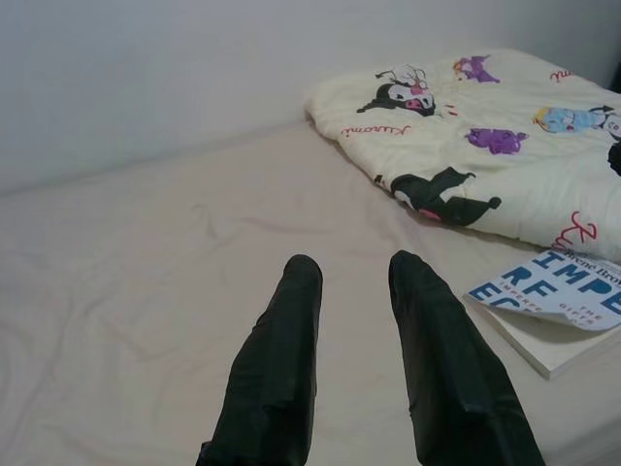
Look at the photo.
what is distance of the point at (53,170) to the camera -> approx. 891mm
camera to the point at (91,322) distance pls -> approx. 577mm
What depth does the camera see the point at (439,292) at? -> approx. 79mm
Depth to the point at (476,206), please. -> approx. 594mm
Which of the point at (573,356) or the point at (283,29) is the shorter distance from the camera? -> the point at (573,356)
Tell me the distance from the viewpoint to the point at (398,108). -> approx. 908mm
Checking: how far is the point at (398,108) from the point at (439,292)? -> approx. 898mm
